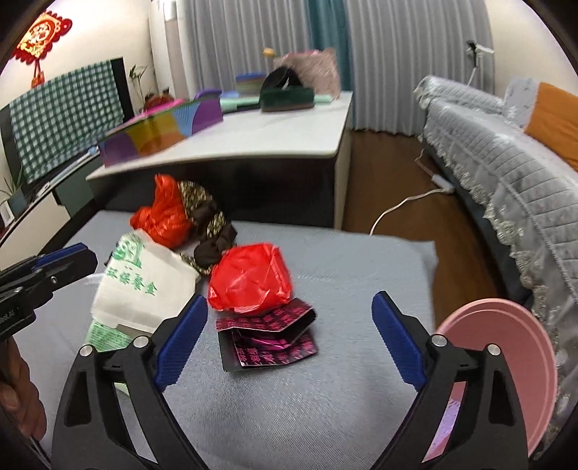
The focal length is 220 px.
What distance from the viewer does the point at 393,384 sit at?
129mm

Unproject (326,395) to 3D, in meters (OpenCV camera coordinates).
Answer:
(0.028, 0.118, 0.133)

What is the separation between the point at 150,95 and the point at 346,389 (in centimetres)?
68.9

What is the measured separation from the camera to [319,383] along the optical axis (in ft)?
0.463

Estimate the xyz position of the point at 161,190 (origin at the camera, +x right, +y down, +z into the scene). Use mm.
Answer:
(-162, -60, 244)

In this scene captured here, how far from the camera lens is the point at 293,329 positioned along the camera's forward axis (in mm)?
154

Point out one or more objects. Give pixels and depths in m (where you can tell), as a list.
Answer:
- pink bin (528, 374)
- white cable (426, 194)
- magenta wrapper (267, 333): 0.153 m

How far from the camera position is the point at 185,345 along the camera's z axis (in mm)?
80

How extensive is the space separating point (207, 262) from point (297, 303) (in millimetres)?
110

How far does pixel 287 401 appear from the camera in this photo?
0.132m

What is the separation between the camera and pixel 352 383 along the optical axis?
0.137 metres

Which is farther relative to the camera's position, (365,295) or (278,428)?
(365,295)

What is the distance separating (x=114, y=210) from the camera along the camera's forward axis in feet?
1.347

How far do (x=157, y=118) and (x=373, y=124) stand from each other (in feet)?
6.448

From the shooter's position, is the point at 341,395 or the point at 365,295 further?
the point at 365,295

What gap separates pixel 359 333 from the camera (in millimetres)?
169

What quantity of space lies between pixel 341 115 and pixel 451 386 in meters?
0.458

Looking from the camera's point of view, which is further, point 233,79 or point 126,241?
point 233,79
